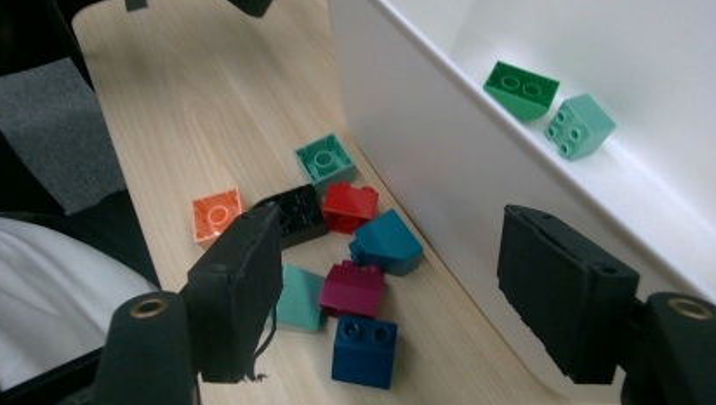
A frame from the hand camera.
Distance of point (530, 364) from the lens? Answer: Estimated at 19.4 cm.
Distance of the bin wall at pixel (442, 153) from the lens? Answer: Estimated at 16.0 cm.
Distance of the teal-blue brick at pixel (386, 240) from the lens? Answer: Estimated at 21.8 cm.
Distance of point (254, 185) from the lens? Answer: Estimated at 27.7 cm.
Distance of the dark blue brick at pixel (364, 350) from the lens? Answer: Estimated at 19.2 cm.
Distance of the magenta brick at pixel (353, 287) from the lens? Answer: Estimated at 20.5 cm.
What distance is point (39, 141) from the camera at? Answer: 111.2 cm from the camera.
